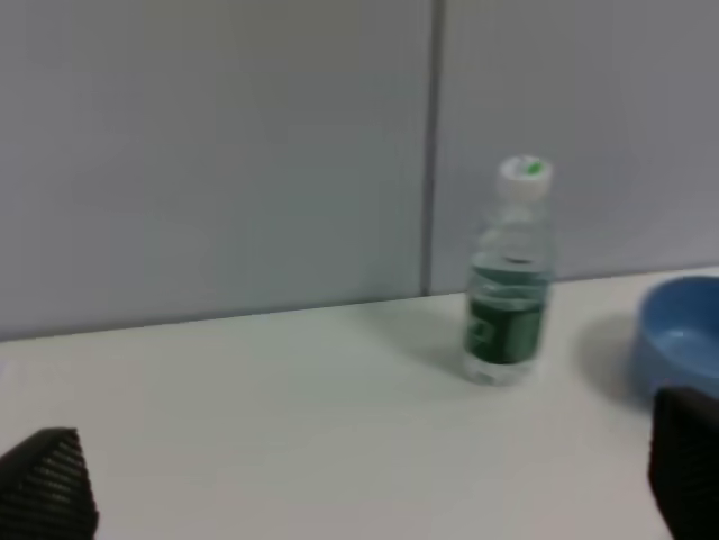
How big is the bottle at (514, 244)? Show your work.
True span ≈ 16.5 cm
Endpoints: (495, 382), (527, 155)
Span in the image = √((527 − 495)² + (382 − 155)²) = 229 px
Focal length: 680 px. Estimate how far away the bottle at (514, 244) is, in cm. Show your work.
Distance from the camera = focal length × true span / span in the image = 680 × 16.5 / 229 = 49.0 cm
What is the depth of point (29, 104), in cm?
48.3
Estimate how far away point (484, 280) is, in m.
0.47
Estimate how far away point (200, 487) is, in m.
0.43
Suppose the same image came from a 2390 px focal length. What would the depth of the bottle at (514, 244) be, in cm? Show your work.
Distance from the camera = focal length × true span / span in the image = 2390 × 16.5 / 229 = 172.2 cm
